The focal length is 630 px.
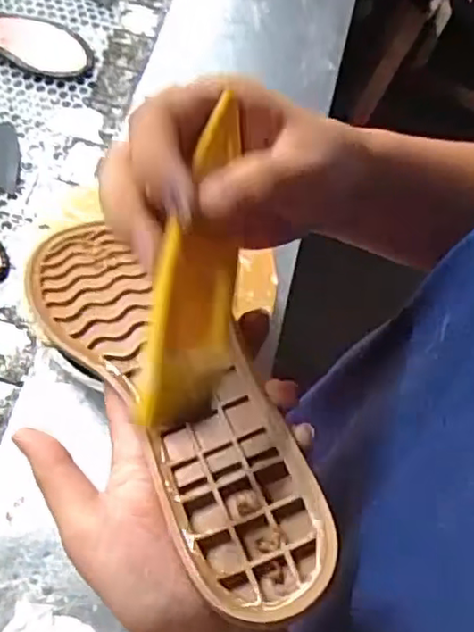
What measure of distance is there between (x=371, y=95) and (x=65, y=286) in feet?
4.641

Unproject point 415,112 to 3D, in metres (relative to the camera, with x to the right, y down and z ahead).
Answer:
(0.426, -0.489, 1.625)

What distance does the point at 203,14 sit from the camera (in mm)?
879

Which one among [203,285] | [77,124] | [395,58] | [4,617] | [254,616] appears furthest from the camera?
[395,58]

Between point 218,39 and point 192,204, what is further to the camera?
point 218,39

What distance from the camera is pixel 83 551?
225 mm

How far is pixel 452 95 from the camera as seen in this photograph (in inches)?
62.39

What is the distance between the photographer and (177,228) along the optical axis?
216mm

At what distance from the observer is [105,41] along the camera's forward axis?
849 millimetres

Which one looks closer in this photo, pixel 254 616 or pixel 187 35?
pixel 254 616

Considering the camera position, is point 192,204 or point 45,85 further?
point 45,85

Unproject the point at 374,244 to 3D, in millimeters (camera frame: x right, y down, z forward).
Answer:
(72, -37, 348)

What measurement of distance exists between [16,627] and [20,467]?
144mm

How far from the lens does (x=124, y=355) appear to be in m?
0.287

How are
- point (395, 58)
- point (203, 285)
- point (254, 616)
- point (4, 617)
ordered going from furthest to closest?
point (395, 58) > point (4, 617) > point (203, 285) > point (254, 616)

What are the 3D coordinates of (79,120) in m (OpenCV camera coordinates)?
(-0.198, -0.242, 0.794)

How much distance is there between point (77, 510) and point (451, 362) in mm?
150

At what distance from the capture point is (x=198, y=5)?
0.892 metres

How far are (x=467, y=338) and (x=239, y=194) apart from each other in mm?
97

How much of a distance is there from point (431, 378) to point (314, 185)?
87mm

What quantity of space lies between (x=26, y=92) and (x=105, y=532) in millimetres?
709

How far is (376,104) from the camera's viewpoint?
5.235ft

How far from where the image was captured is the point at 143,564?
22.4 cm
